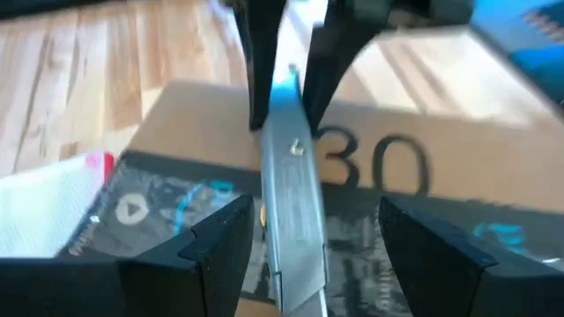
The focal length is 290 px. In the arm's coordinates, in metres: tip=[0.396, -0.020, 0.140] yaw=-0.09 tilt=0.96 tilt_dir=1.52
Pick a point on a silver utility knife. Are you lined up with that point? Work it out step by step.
Silver utility knife: pixel (283, 202)
Going straight down, the gripper lands at: (307, 285)
Offset right in the image ≈ -0.011 m
Offset up in the image ≈ 0.015 m
Image right, in the arm's axes = (cos(yaw), sin(yaw)) = (cos(-0.09), sin(-0.09)) = (0.996, -0.090)
Image up, in the arm's axes = (-sin(yaw), cos(yaw)) = (0.090, 0.996)
Move = offset right × image right + offset up × image up = -0.011 × (0.996, -0.090) + 0.015 × (0.090, 0.996) = (-0.010, 0.016) m
New position = tip + move = (0.396, -0.020) + (-0.010, 0.016) = (0.386, -0.004) m
Distance to move = √((-0.010)² + 0.016²) = 0.019 m
Lined up (within 0.02 m)? 0.019 < 0.02, so yes
